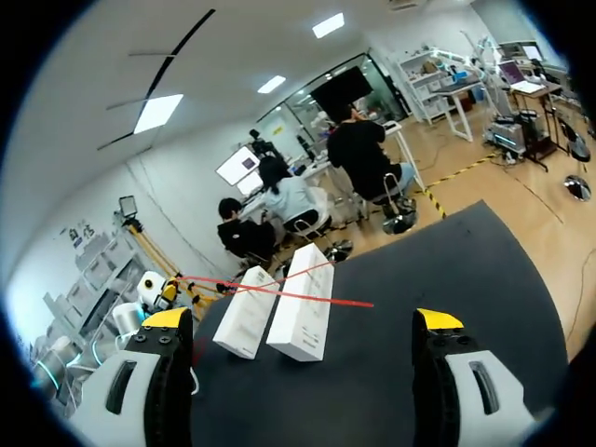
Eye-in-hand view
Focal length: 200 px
Is the camera closer to the point at (193,136) than to the point at (459,201)? (yes/no) no
Is the camera closer to the point at (239,158) than to the point at (444,306)? (yes/no) no
Is the camera closer to the point at (225,361) than to the point at (244,128)? (yes/no) yes
How far back from the lens is the point at (397,101)? 427 cm
